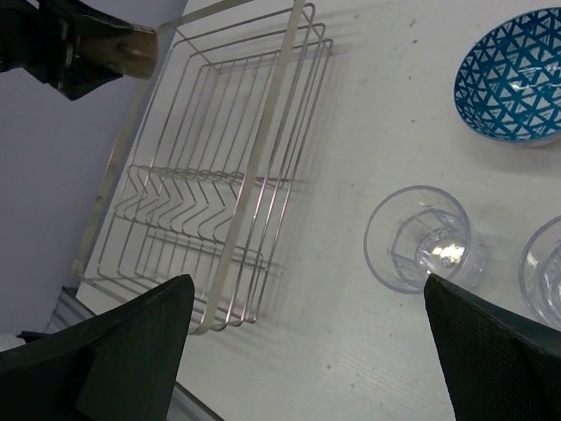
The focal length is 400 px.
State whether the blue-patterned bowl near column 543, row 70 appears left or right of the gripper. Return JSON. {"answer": "right"}
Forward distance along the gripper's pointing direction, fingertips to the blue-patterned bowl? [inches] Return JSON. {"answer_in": 9.4}
